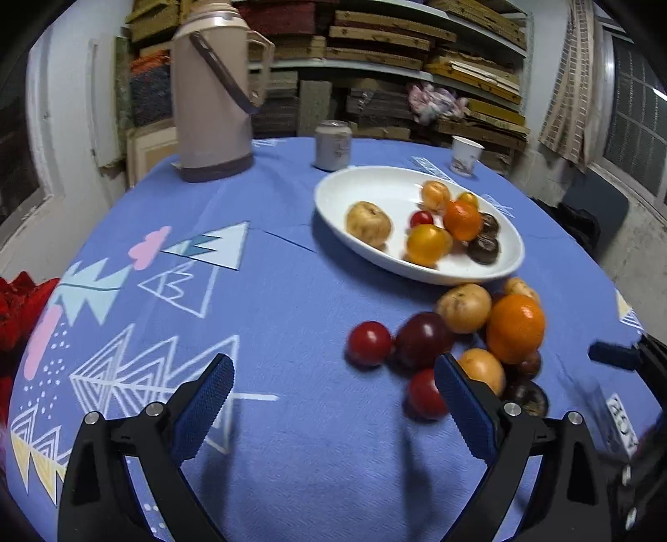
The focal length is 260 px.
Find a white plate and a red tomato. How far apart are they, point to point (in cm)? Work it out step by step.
White plate: at (392, 189), depth ≈ 35.9 cm
Red tomato: at (369, 341), depth ≈ 15.6 cm
Offset in the image plane ≈ 18.9 cm
Depth offset = 35.9 - 15.6 = 20.3 cm
Total distance = sqrt(offset in the image plane^2 + depth offset^2) = sqrt(18.9^2 + 20.3^2) = 27.7 cm
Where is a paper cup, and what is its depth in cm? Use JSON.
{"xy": [466, 151], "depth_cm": 45.9}
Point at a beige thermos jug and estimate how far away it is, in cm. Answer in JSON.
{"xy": [214, 108], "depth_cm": 32.0}
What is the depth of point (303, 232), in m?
0.280
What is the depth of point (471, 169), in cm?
48.8
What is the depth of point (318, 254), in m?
0.255
